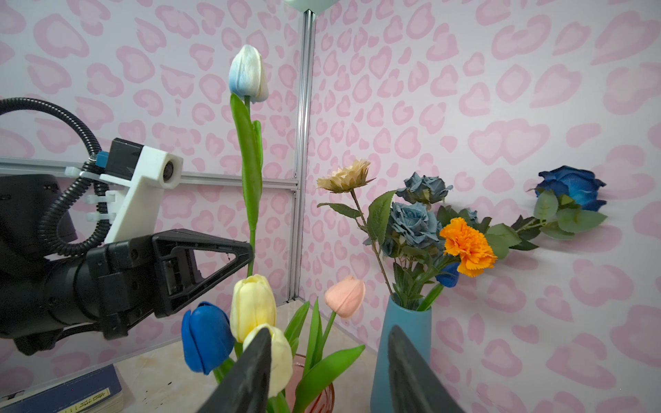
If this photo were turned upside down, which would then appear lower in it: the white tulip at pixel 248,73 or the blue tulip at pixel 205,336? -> The white tulip.
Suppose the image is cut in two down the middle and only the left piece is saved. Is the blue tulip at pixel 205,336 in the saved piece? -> Yes.
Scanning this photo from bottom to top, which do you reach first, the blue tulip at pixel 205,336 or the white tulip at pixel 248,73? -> The blue tulip.
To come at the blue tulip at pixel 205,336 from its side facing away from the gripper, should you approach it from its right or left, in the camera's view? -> Left.
